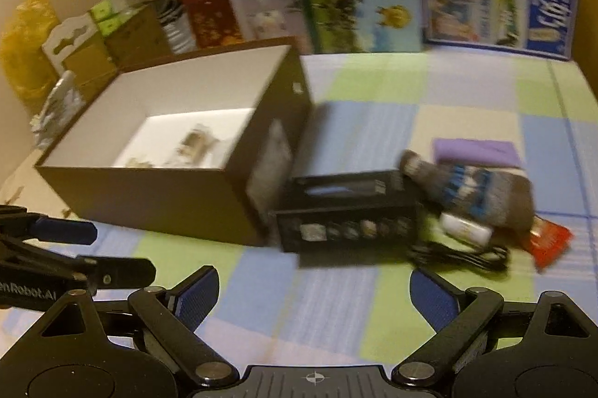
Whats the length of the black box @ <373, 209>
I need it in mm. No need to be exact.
124
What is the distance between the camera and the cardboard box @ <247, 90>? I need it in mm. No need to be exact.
505
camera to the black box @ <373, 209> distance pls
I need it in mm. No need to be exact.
280
